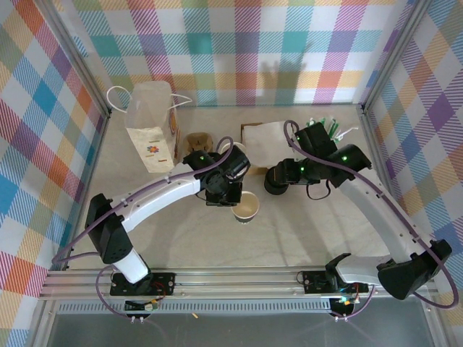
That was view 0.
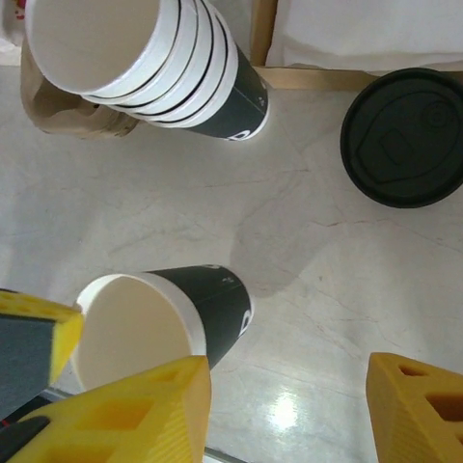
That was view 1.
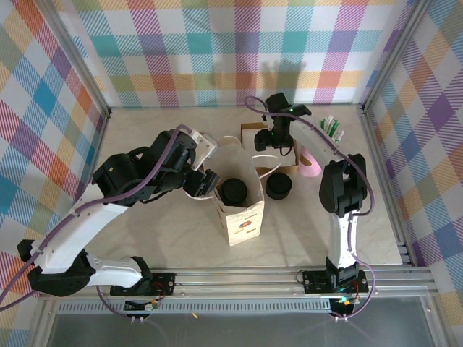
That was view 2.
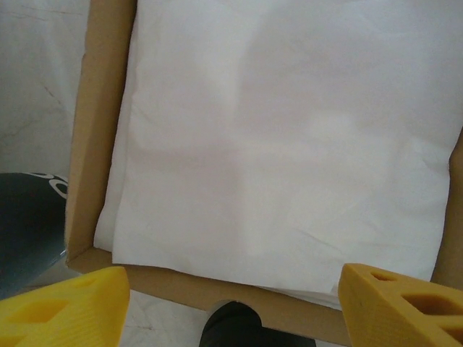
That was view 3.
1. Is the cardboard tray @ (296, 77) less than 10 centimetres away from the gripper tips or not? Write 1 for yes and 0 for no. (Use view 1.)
0
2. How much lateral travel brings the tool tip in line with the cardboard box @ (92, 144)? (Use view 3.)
8.2 centimetres left, more or less.
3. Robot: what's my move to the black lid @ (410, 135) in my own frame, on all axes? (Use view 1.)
Go 7.8 centimetres right, 2.3 centimetres up and 16.9 centimetres forward.
